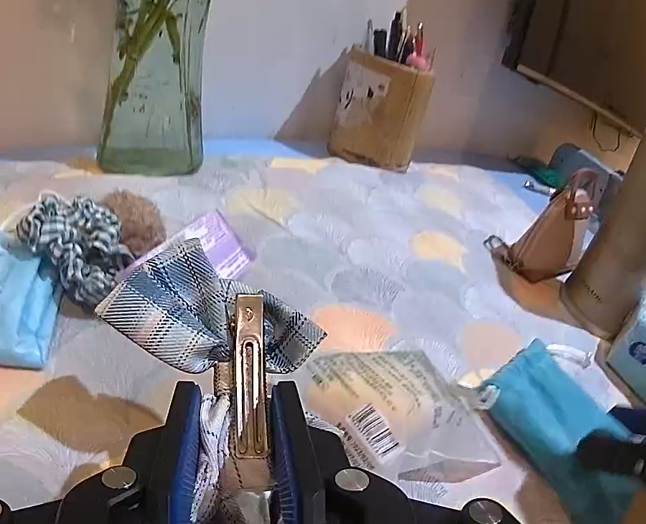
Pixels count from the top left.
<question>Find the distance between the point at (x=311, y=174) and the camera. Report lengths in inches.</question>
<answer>Close to 15.4 inches.</answer>
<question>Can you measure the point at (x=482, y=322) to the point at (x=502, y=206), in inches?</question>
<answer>approx 9.4 inches</answer>
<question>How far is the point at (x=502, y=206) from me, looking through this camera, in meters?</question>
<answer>Estimated at 0.484 meters.</answer>
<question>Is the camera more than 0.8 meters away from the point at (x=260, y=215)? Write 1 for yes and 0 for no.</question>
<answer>0</answer>
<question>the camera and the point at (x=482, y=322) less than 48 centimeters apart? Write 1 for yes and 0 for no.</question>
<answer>1</answer>
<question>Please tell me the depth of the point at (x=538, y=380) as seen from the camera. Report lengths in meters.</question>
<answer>0.232 meters or so.</answer>
